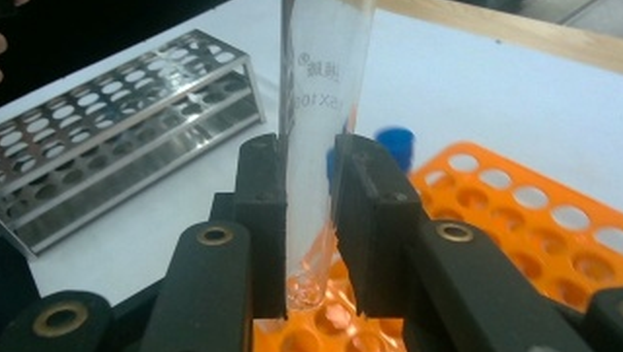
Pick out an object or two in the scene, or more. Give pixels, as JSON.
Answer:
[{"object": "empty glass tube", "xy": [324, 88]}]

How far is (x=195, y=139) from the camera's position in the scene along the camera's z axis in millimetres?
383

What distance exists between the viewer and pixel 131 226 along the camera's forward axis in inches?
13.36

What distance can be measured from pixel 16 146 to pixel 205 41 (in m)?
0.190

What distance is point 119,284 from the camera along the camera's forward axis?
0.299 meters

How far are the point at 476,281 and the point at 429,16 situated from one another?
569 millimetres

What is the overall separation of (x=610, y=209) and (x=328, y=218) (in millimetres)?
213

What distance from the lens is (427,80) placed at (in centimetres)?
43.4

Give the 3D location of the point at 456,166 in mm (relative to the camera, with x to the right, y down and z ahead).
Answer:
(99, -7, 299)

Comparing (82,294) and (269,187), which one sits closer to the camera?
(82,294)

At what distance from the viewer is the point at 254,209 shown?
0.077m

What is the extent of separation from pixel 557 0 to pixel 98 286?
2.206 m

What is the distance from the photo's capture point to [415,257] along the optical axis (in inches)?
3.08

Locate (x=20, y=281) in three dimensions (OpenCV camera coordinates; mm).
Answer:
(-262, 95, 358)

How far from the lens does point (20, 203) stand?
1.018 ft

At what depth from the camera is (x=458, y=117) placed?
0.387 m

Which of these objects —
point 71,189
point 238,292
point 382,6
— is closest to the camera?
point 238,292
